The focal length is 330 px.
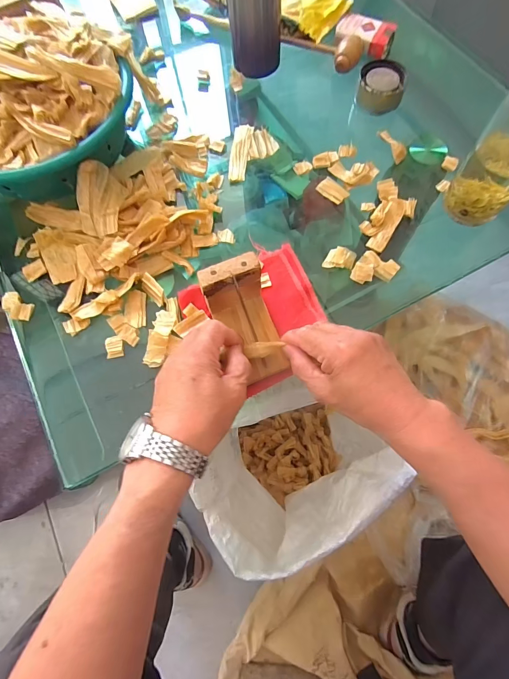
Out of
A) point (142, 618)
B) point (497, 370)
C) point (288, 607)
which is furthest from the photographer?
point (497, 370)

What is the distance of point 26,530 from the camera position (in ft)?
2.280

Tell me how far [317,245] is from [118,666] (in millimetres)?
652

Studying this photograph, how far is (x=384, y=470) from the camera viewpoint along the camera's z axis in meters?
0.414

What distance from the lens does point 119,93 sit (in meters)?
0.409

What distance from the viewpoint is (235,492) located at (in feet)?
1.625

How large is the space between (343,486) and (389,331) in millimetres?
439

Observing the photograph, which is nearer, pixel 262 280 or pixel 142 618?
pixel 142 618

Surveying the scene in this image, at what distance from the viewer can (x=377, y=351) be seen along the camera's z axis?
28.8 cm

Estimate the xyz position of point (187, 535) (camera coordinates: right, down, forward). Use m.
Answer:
(-0.127, 0.374, 0.614)

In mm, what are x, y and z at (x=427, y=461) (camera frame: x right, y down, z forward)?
(140, 99, 261)

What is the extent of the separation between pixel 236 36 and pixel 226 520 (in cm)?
70.0

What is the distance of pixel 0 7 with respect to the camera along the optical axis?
64.1cm

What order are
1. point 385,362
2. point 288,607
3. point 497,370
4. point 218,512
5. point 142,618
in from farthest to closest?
point 497,370
point 288,607
point 218,512
point 385,362
point 142,618

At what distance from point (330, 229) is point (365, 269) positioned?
31.2 cm

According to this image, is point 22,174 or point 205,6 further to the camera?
point 205,6

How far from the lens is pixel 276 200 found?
2.385 feet

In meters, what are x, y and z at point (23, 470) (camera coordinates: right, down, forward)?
(-0.425, 0.243, 0.607)

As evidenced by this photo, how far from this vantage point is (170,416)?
0.823 feet

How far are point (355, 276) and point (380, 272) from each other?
30 mm

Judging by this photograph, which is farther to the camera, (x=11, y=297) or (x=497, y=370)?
(x=497, y=370)

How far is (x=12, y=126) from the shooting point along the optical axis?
390 millimetres

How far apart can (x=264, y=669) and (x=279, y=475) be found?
36.0 centimetres
